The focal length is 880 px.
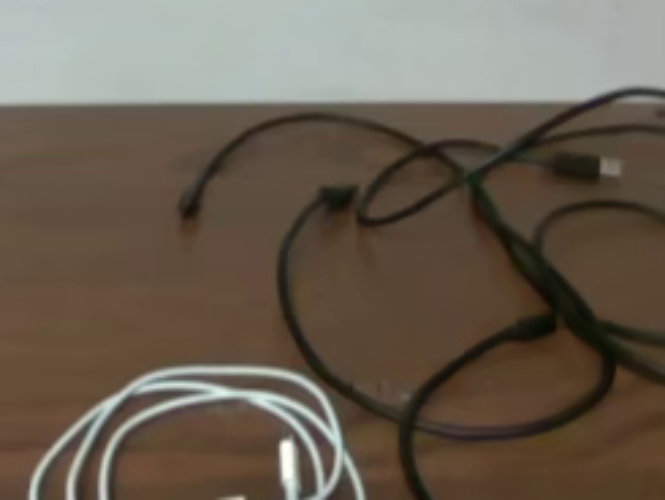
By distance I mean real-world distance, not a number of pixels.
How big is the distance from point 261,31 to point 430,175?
15.5cm

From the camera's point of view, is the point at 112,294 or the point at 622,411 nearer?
the point at 622,411

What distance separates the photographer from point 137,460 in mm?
322

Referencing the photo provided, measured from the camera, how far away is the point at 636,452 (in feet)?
1.119

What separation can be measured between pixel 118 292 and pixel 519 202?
0.232m

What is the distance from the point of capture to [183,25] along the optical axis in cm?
57.5

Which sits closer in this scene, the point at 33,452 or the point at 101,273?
the point at 33,452

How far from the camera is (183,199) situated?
48.7cm

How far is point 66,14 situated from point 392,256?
0.912ft

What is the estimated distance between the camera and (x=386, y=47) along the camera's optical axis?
60.2 centimetres

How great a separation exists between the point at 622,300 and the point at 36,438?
0.273m

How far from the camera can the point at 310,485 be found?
0.317 metres

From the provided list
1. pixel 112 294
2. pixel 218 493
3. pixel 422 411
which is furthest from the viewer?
pixel 112 294

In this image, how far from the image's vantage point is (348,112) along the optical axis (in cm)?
60.3

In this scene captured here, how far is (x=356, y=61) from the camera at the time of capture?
604mm

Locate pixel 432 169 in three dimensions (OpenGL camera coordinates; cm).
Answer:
(5.9, 4.8, -53.5)

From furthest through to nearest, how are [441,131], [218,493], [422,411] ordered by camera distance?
[441,131], [422,411], [218,493]

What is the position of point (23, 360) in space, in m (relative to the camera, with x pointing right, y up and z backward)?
(-0.131, -0.046, -0.366)

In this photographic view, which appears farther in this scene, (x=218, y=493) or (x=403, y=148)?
(x=403, y=148)

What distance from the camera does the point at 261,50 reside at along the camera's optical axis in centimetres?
59.1

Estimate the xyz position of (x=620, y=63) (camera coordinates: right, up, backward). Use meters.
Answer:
(0.202, 0.131, -0.631)

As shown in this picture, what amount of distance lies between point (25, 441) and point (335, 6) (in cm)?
36.5
